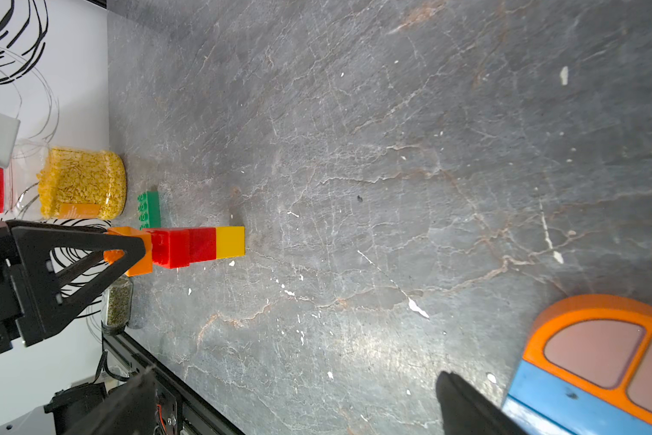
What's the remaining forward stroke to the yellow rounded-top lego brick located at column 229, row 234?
21.6 cm
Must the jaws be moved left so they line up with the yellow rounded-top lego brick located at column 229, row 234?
yep
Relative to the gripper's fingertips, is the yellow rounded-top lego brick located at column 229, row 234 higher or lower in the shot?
higher
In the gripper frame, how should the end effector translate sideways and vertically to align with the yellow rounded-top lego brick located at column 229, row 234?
7.7 cm left, 6.3 cm down
